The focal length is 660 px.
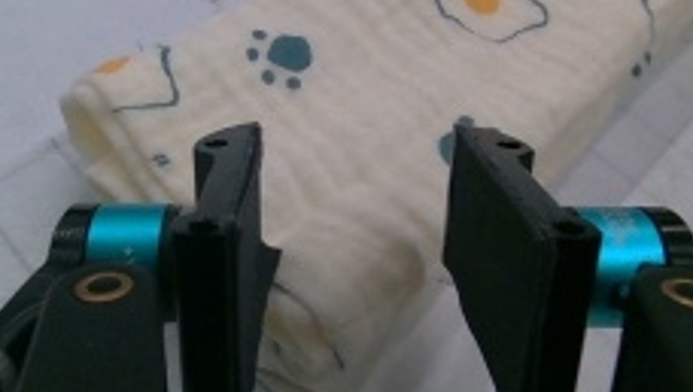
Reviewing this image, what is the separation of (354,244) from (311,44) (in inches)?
2.38

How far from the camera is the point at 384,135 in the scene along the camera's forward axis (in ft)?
0.40

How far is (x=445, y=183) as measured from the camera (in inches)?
4.42

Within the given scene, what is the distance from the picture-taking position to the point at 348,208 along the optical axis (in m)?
0.10

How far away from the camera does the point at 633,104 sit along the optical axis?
18.2 cm

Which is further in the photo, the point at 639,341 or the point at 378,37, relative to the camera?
the point at 378,37

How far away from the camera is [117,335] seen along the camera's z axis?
6.0 centimetres

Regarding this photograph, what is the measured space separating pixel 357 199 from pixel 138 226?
37 mm

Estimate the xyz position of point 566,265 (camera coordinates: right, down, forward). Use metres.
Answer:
(0.023, 0.007, 0.071)

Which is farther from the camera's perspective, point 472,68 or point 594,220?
point 472,68

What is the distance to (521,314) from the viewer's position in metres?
0.08

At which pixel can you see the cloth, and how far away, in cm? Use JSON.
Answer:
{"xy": [378, 104], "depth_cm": 13.4}

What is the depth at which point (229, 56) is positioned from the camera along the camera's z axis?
5.29 inches

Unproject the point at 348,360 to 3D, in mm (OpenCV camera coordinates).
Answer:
(0, 23, 94)

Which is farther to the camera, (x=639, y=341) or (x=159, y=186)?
(x=159, y=186)

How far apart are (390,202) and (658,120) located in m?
0.11

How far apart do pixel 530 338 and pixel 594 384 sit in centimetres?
7.1

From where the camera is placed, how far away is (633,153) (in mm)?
173
